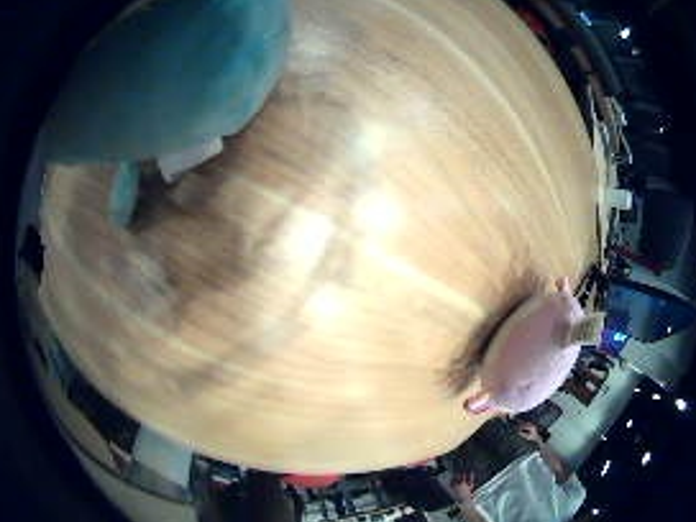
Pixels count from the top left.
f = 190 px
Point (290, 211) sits 9.0 centimetres from the camera.
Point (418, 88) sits 8.2 centimetres from the camera.
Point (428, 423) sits 19.2 centimetres from the camera.
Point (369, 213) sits 9.9 centimetres from the camera.
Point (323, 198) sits 9.2 centimetres from the camera.
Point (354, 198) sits 9.5 centimetres from the camera.
